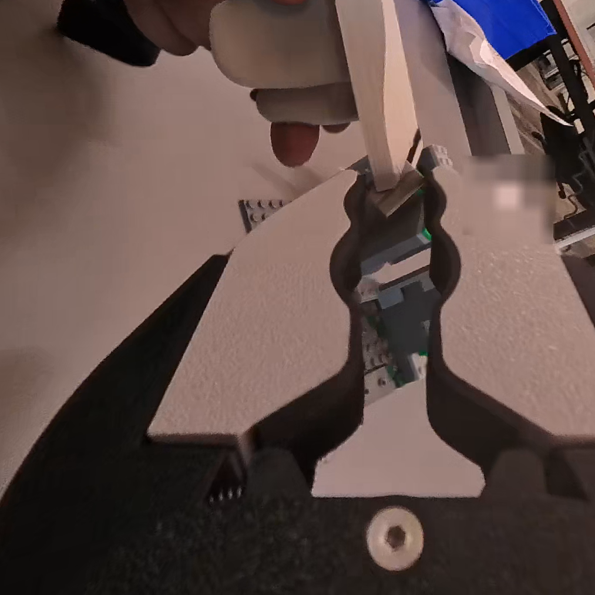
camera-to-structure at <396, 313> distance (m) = 0.30
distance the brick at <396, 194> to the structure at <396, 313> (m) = 0.17
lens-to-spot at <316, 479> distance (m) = 0.25
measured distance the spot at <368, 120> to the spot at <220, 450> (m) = 0.09
